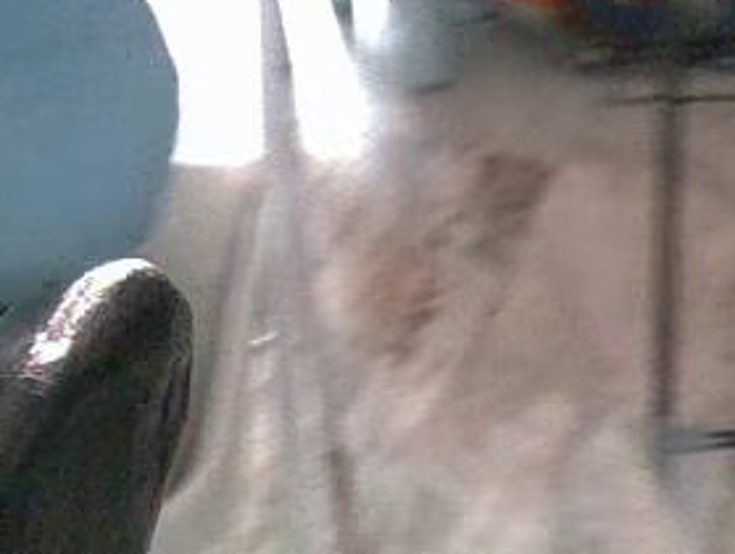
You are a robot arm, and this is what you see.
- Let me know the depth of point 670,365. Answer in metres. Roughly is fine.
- It's roughly 0.94 m from the lens.
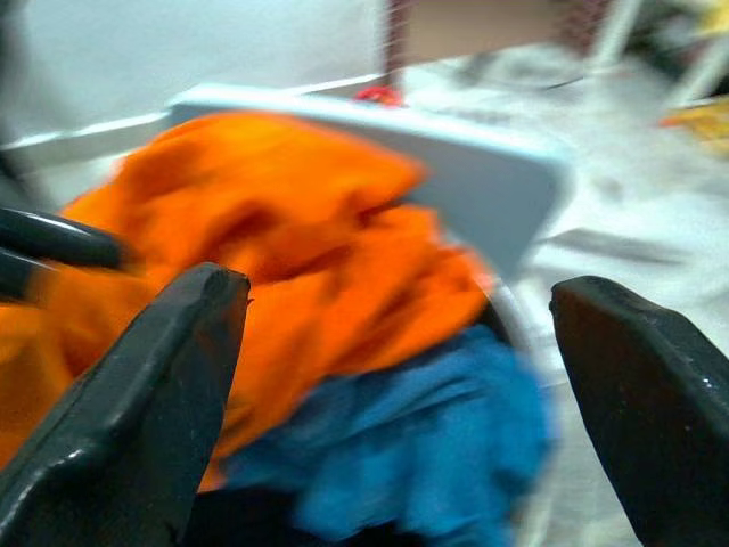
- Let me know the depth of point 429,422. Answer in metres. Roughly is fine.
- It's roughly 0.24 m from the lens.
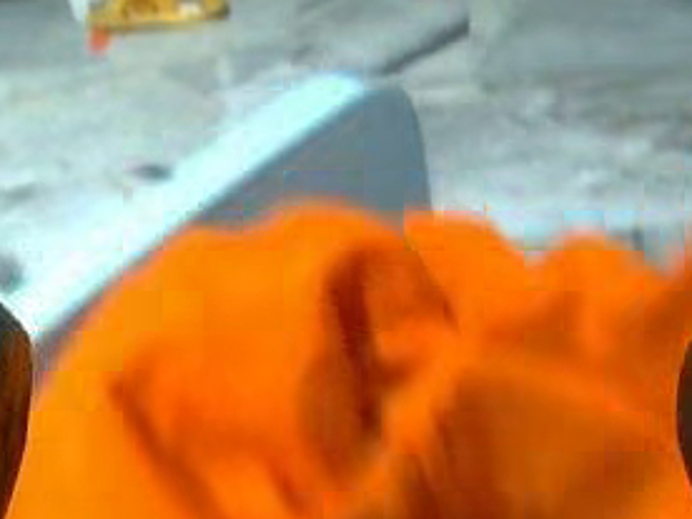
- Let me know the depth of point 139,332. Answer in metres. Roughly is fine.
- It's roughly 0.18 m from the lens.
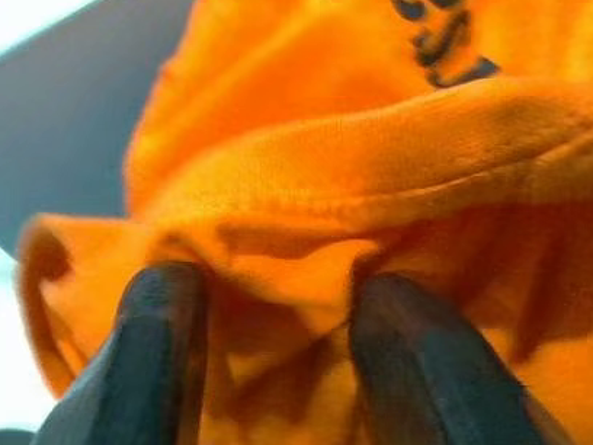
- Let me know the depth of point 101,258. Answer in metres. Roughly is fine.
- It's roughly 0.11 m from the lens.
